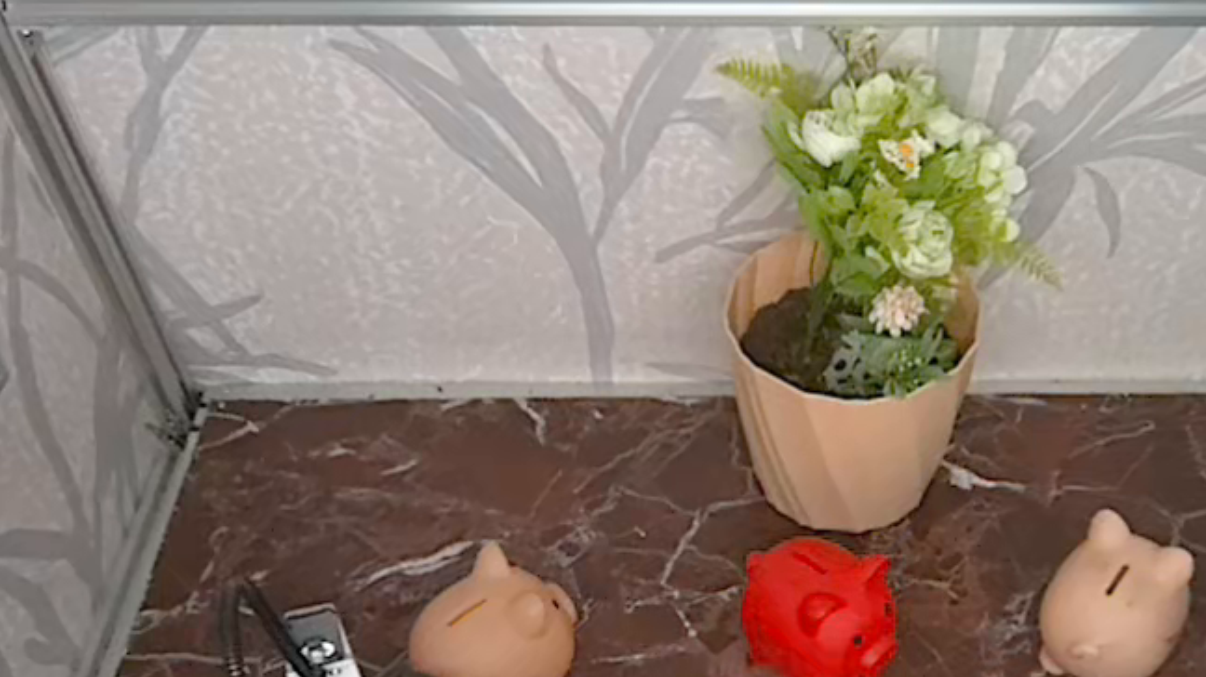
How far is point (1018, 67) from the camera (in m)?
1.034
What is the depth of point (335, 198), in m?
1.115
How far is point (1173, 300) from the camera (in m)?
1.204
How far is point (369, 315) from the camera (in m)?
1.206
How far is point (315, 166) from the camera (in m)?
1.092
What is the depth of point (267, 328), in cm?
121.9
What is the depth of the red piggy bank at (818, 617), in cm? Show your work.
Edges: (739, 617), (896, 617)
Real size: about 11.1 cm
Size in the image = 896 - 739 = 157 px
Focal length: about 1370 px
Distance = focal length * real size / size in the image = 1370 * 11.1 / 157 = 96.9 cm
